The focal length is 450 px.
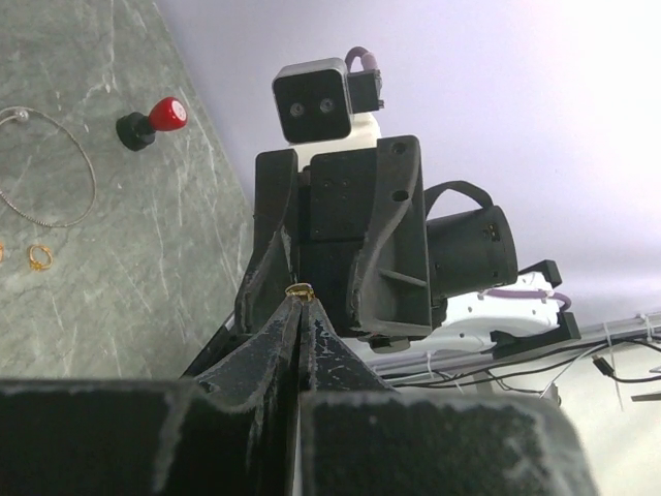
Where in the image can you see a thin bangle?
(39, 169)

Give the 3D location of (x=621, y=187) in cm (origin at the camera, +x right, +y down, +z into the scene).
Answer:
(42.9, -8.9, 66.3)

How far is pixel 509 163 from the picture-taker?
2.250ft

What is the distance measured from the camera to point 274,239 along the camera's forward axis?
192mm

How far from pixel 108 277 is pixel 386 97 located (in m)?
0.476

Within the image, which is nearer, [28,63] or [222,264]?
[28,63]

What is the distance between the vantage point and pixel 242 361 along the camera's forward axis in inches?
3.51

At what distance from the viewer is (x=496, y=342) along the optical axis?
1.735ft

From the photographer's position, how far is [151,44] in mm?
613

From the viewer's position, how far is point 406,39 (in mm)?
654

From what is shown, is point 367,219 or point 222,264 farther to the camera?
point 222,264

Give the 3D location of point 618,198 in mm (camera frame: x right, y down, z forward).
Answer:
(429, -73, 669)

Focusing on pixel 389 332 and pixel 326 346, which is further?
pixel 389 332

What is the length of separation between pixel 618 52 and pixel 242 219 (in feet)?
1.905

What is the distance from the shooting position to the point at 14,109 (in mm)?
384

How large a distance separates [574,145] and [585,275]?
21.4 centimetres

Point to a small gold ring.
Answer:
(298, 291)

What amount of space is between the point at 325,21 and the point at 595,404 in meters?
0.925

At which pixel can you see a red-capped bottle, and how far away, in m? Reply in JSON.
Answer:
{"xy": [152, 120], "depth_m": 0.495}

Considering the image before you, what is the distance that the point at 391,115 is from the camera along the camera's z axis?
0.697 m
